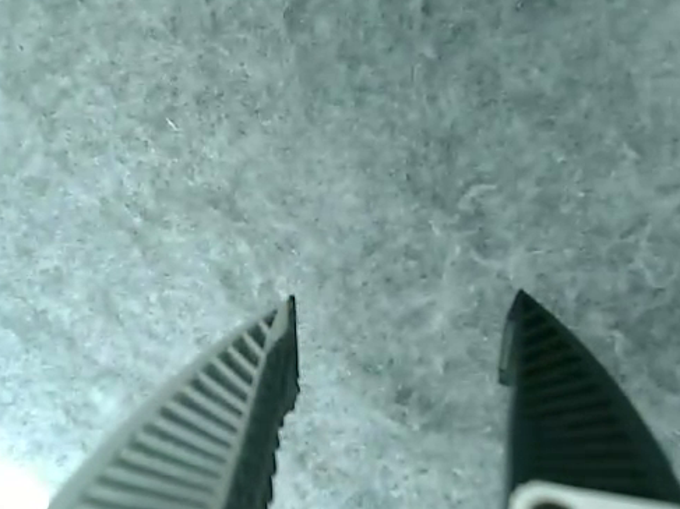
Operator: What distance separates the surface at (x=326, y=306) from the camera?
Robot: 7.2 inches
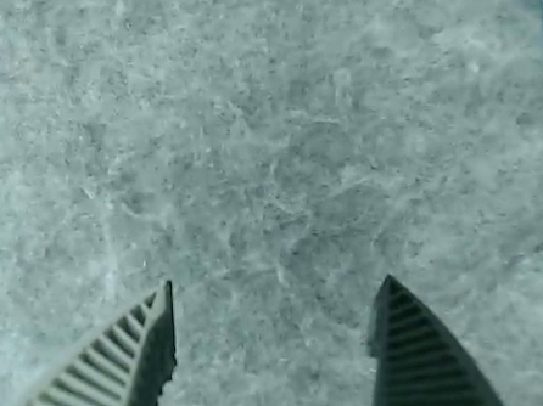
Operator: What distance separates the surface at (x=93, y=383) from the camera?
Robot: 3.6 inches
